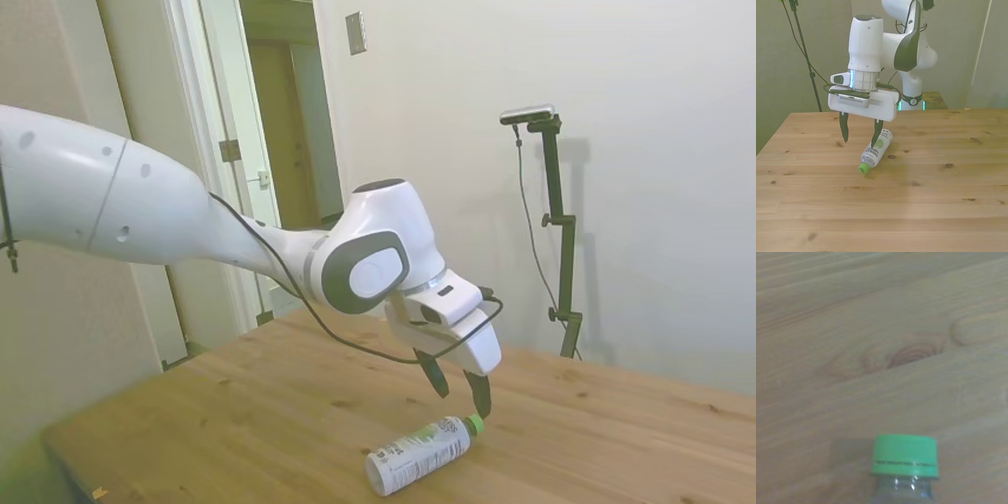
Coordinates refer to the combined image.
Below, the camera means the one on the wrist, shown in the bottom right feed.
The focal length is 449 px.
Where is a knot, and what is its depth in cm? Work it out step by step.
Location: (910, 352)
Edges: (890, 360), (940, 345)
Apparent span = sqrt((940 - 890)^2 + (360 - 345)^2) = 52 px
True span: about 3.0 cm
Depth = focal length * true span / apparent span = 449 * 3.0 / 52 = 25.9 cm
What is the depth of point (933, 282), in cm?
26.8
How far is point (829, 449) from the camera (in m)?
0.234
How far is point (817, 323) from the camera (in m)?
0.254
